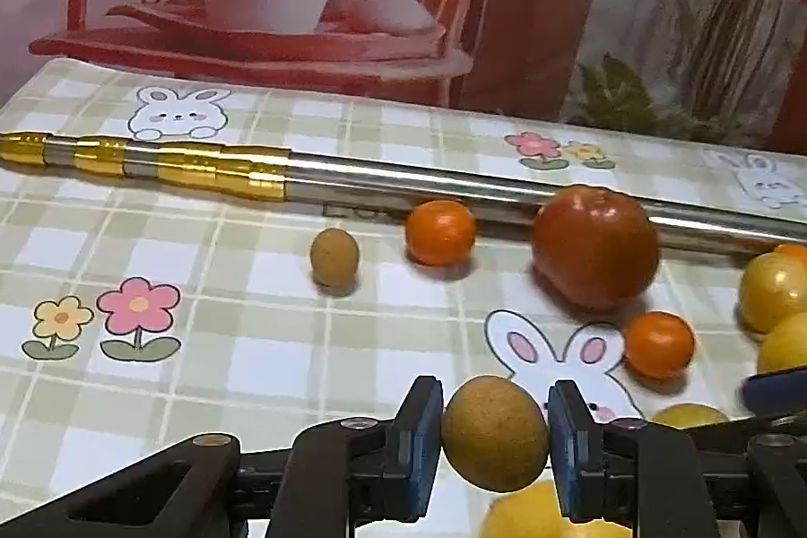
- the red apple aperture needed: 6.7 centimeters
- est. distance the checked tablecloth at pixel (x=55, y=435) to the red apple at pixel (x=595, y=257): 25.9 centimeters
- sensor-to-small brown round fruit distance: 13.6 centimeters
